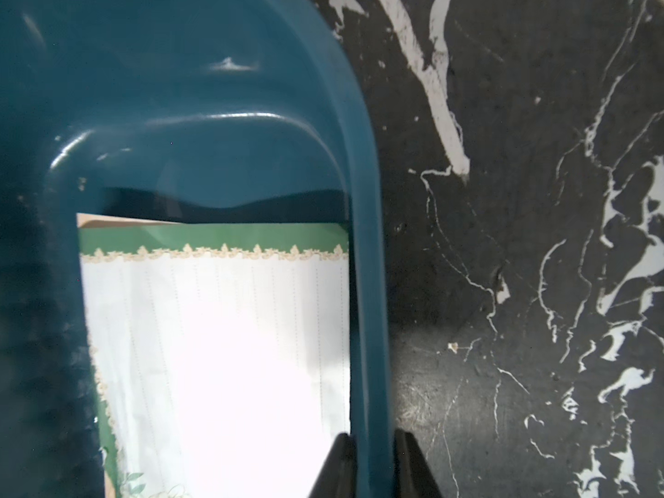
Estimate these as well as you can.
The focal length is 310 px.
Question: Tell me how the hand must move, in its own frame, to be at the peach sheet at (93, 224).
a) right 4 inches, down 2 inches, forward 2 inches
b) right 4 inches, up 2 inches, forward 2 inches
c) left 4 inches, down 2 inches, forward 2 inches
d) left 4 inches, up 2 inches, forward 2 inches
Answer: d)

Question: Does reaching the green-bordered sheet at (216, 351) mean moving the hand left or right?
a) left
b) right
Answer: a)

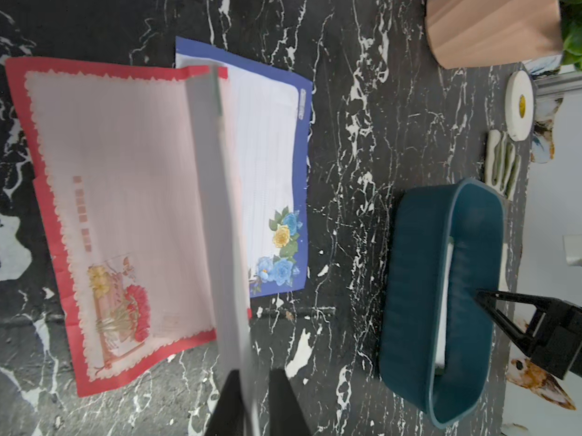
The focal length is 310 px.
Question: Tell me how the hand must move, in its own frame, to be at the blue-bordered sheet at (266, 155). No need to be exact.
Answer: right 0 inches, up 1 inch, forward 7 inches

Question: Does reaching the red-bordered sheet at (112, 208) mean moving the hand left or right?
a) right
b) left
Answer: b)

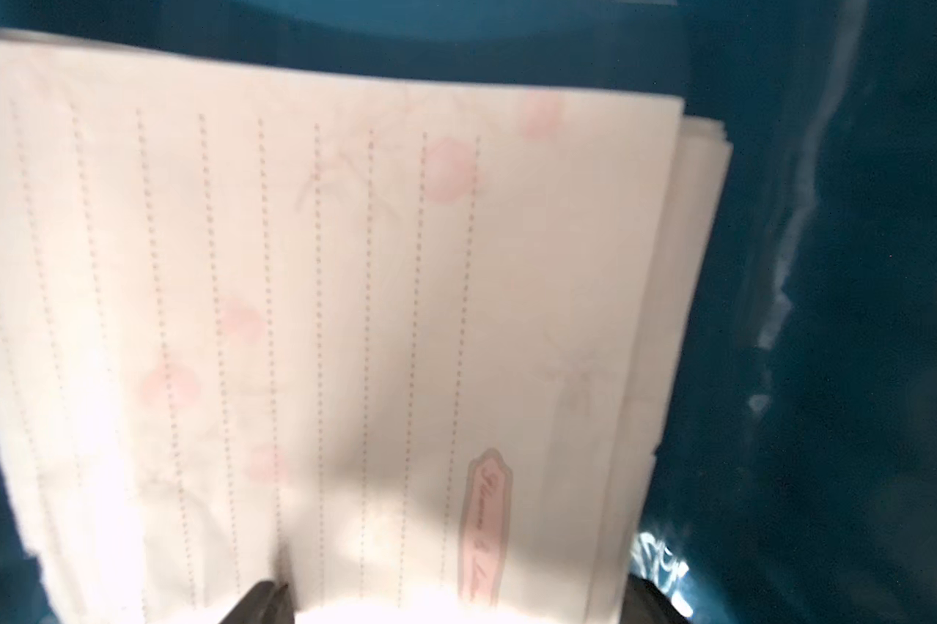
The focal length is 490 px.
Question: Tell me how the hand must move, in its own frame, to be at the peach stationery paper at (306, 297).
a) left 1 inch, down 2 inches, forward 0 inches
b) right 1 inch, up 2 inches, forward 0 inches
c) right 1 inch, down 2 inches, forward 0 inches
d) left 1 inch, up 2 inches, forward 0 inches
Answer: d)

